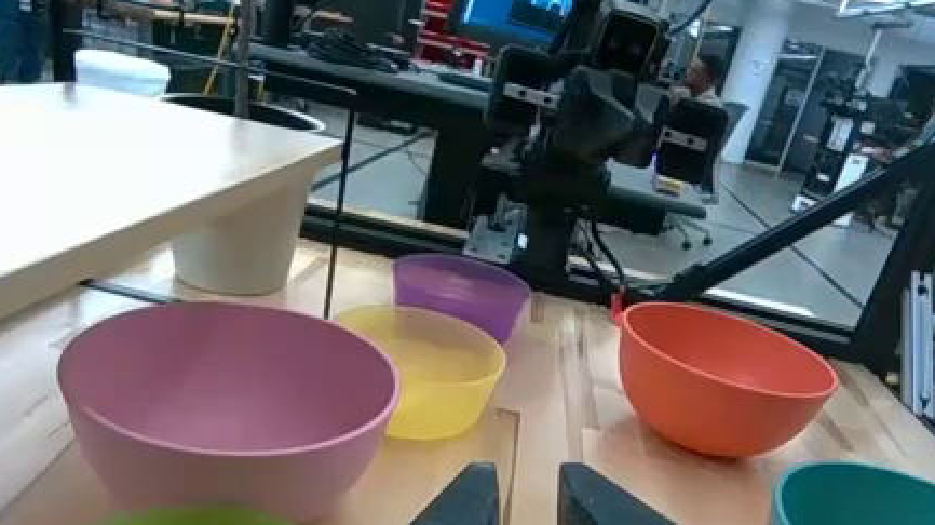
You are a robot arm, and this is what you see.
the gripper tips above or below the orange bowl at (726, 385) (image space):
below
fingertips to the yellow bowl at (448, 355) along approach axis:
37.5 cm
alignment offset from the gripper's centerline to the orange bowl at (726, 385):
14.6 cm right, then 9.7 cm down
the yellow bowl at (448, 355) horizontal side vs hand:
left
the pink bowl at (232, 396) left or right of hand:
left
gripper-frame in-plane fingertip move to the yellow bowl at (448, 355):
2.4 cm left, then 10.5 cm down
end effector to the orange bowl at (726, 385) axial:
29.8 cm
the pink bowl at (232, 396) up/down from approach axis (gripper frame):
8.9 cm down
